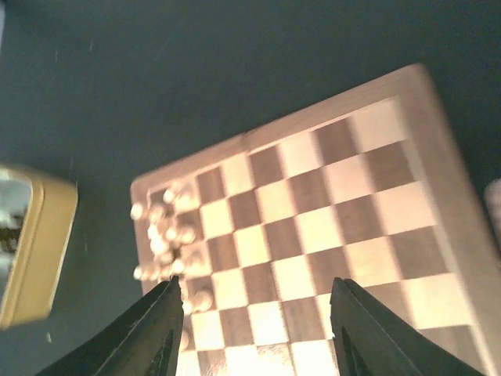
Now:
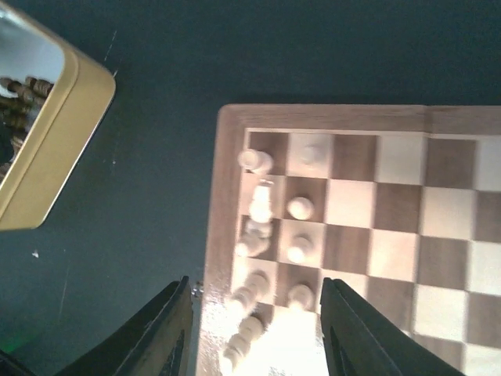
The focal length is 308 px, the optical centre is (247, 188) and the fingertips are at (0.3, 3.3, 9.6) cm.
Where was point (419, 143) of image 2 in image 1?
[244, 161]
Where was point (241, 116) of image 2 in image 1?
[142, 185]
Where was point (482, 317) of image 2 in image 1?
[321, 269]
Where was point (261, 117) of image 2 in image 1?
[153, 180]
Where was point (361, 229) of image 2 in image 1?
[227, 234]
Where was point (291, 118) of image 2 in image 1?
[170, 174]
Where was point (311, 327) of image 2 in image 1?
[217, 323]
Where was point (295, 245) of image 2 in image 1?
[192, 263]
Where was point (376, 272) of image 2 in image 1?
[245, 263]
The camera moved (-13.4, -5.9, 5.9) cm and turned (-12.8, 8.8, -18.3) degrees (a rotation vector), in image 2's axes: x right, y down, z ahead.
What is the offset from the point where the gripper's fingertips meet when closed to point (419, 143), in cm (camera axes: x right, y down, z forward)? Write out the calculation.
In image 1: (244, 161)
Lens distortion: small
Without the rotation = (244, 161) rotated by (12.8, -8.8, 18.3) degrees = (216, 82)
Parallax in x = 216 − 419 = -203 px
Pixels from centre = 216 − 247 = -31 px
Depth = (focal length × move right − pixels from centre × move ahead) / parallax = (308 × (-13.4) − (-31) × 5.9) / (-203) = (-4127.2 − (-182.9)) / (-203) = -3944.3 / (-203) = 19.4 cm
Right of the camera = (x − centre x) × depth / focal length = (419 − 247) × 19.4 / 308 = 10.8 cm
Down from the camera = (y − centre y) × depth / focal length = (143 − 188) × 19.4 / 308 = -2.8 cm
From the fingertips = (right, down, depth) − fingertips = (10.8, -2.8, 19.4) − (0.3, 3.3, 9.6) = (10.5, -6.1, 9.8) cm
Between the fingers? no
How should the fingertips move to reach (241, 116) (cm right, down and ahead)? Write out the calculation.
In image 1: (142, 185)
Lens distortion: small
Without the rotation = (142, 185) rotated by (12.8, -8.8, 18.3) degrees = (99, 68)
Parallax in x = 99 − 241 = -142 px
Pixels from centre = 99 − 247 = -148 px
Depth = (focal length × move right − pixels from centre × move ahead) / parallax = (308 × (-13.4) − (-148) × 5.9) / (-142) = (-4127.2 − (-873.2)) / (-142) = -3254 / (-142) = 22.9 cm
Right of the camera = (x − centre x) × depth / focal length = (241 − 247) × 22.9 / 308 = -0.4 cm
Down from the camera = (y − centre y) × depth / focal length = (116 − 188) × 22.9 / 308 = -5.4 cm
From the fingertips = (right, down, depth) − fingertips = (-0.4, -5.4, 22.9) − (0.3, 3.3, 9.6) = (-0.7, -8.7, 13.3) cm
Between the fingers? no
